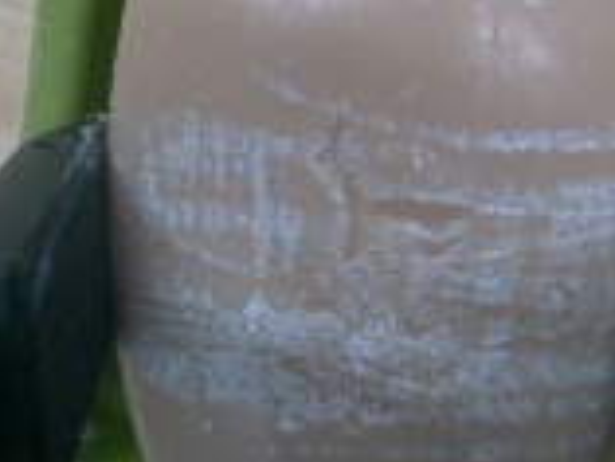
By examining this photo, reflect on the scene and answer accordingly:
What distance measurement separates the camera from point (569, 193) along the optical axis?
0.075 m

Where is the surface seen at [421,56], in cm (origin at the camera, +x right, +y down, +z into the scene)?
(0.9, -1.4, 6.9)

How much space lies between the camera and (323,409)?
3.21 inches

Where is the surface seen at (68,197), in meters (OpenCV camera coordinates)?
(-0.022, -0.003, 0.078)

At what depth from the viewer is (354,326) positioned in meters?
0.078

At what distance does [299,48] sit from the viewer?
2.76 inches

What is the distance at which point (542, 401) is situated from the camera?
8.2cm

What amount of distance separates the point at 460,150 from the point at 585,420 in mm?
32

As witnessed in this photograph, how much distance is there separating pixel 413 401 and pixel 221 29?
38 millimetres

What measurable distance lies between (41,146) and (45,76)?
0.038ft

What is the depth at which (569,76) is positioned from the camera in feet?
0.236

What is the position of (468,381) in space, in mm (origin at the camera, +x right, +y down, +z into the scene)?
(15, 14, 80)

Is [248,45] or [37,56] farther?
[37,56]

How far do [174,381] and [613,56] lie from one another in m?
0.052

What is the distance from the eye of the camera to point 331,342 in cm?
7.9

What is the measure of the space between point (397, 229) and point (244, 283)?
0.015 meters

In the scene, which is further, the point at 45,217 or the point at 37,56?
the point at 37,56

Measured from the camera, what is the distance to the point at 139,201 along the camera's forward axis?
0.082m

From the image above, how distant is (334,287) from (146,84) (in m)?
0.025

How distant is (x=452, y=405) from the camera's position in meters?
0.081
